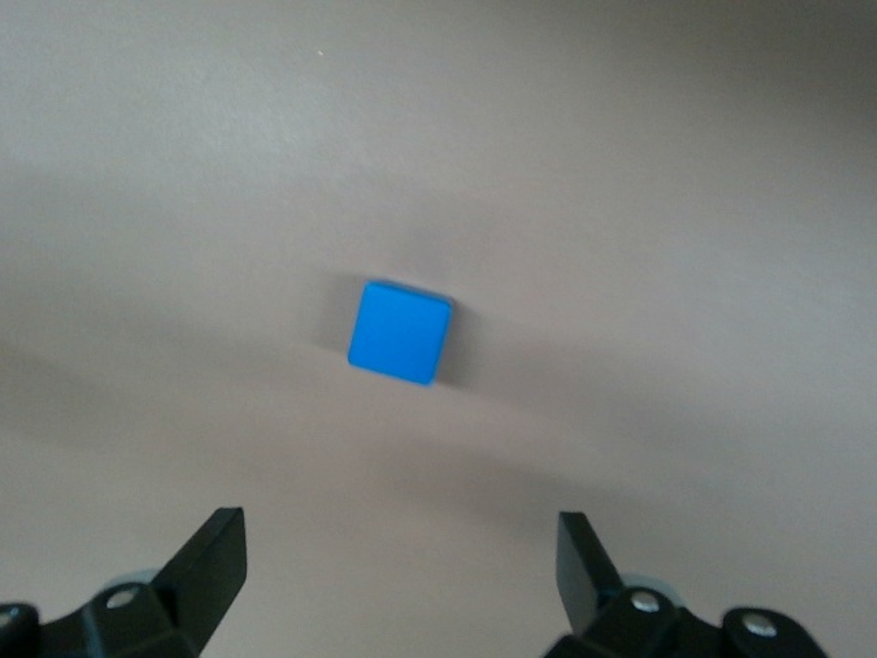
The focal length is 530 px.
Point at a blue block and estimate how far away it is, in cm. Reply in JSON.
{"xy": [400, 329], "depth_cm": 29.8}
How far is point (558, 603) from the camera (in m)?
0.369
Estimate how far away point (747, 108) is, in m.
0.315
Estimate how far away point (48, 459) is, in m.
0.367
